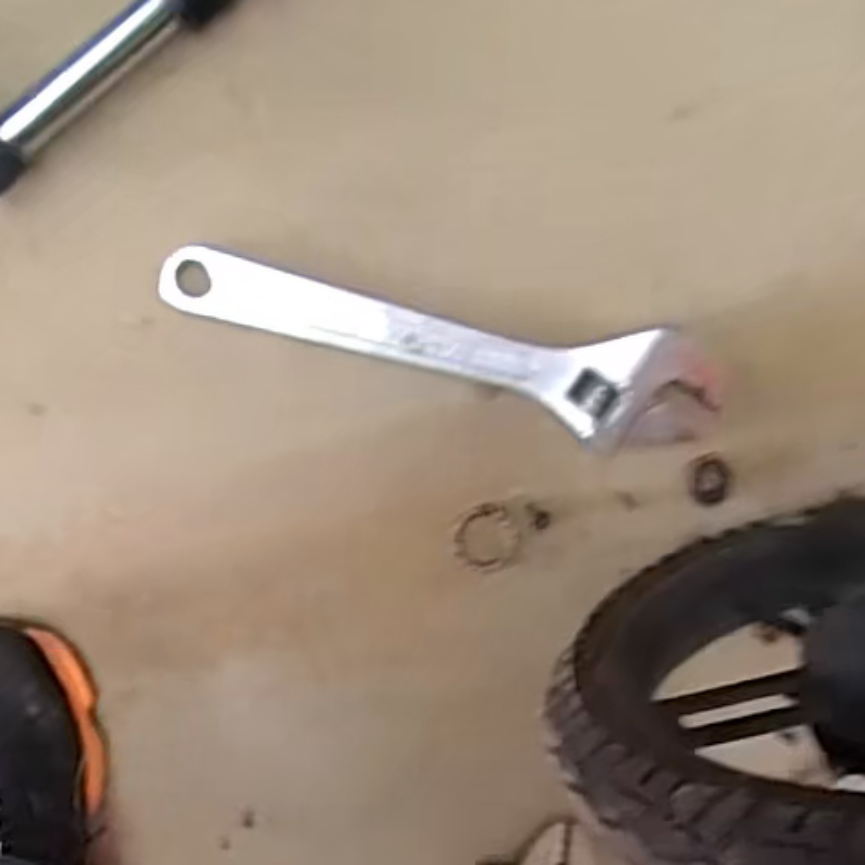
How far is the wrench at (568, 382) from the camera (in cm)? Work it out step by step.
Opposite edges: (162, 301), (717, 400)
Physical span parallel to the image plane ~ 35.6 cm
Span in pixels = sqrt((717 - 162)**2 + (400 - 301)**2) = 564 px
Focal length ~ 1070 px
Depth = focal length * physical span / span in pixels = 1070 * 35.6 / 564 = 67.5 cm
